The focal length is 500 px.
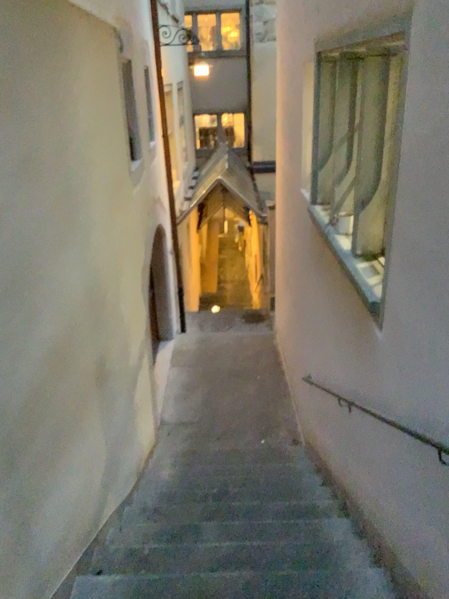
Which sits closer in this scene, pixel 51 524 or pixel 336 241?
pixel 51 524

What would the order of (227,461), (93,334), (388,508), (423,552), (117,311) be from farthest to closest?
(227,461) > (117,311) > (93,334) > (388,508) > (423,552)

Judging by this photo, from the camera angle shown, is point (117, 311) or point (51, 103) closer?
point (51, 103)

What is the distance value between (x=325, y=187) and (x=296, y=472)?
2450 mm

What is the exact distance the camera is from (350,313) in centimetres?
327

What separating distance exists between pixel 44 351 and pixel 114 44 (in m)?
2.82

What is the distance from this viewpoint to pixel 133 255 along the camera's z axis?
4434mm

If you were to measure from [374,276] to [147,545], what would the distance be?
6.68ft

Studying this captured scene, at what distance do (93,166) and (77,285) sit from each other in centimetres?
86

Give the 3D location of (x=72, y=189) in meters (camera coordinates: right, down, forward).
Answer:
(-0.79, -0.54, 2.59)

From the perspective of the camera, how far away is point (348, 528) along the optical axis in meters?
3.11

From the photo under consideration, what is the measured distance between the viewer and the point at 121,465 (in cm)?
361

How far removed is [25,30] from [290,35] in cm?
349

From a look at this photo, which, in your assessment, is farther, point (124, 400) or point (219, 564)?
point (124, 400)

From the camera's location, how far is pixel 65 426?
7.82 ft

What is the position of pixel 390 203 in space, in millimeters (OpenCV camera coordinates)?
(780, -417, 2328)

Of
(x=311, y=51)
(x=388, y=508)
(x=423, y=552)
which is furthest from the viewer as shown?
(x=311, y=51)

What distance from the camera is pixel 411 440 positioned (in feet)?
7.60

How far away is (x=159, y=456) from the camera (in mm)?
4992

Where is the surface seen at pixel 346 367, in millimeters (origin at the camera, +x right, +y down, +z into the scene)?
(835, 506, 3395)

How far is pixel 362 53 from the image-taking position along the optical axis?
3.13m

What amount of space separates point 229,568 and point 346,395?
1399mm

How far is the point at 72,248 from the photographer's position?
2557 mm
